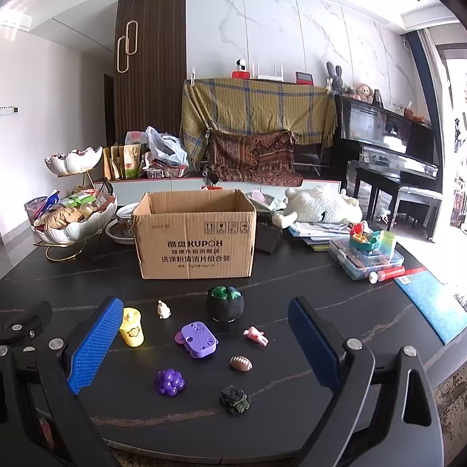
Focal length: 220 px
Toward the plush toy @ (320, 207) in the image: is the purple flat toy @ (198, 340) moved up or down? -> Up
From where the camera sits, is the plush toy @ (320, 207) farther or closer than the purple flat toy @ (198, 340)? -> Farther
Direction in the image for moving the yellow cup @ (132, 327) to the dark green car @ (235, 400)? Answer up or down. -> Down
On the image's horizontal axis, does the dark green car @ (235, 400) fall left or right of the plush toy @ (320, 207)? -> Left
Left or right: which way does the yellow cup @ (132, 327) travel to reach the brown football @ (241, 363) in this shot? -> Right
